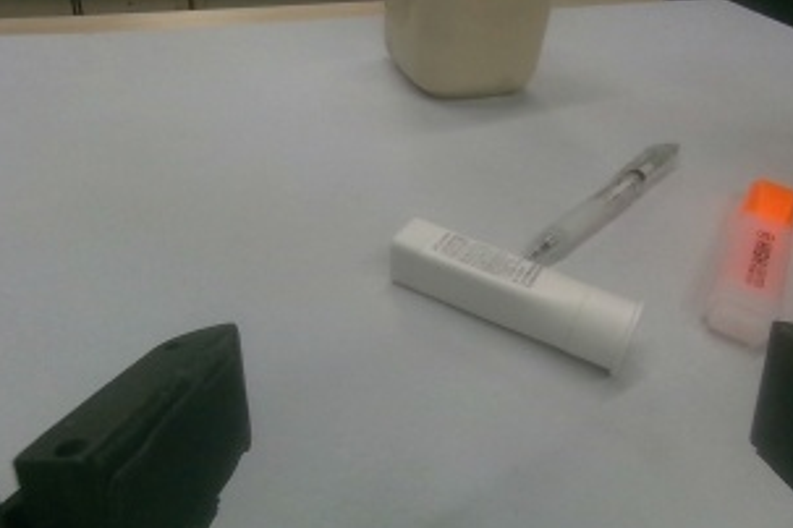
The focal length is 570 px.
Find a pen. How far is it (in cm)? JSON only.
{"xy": [592, 213], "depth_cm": 25.8}
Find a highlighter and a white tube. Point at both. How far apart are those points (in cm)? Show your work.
Highlighter: pixel (747, 294), depth ≈ 21.4 cm
White tube: pixel (451, 265), depth ≈ 19.7 cm
Difference in the image plane ≈ 11.2 cm
Depth difference = 21.4 - 19.7 = 1.7 cm
Straight-line distance = √(difference in the image plane² + depth difference²) = √(11.2² + 1.7²) = 11.3 cm
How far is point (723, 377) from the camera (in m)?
0.201
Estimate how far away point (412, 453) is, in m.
0.164
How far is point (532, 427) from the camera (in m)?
0.176
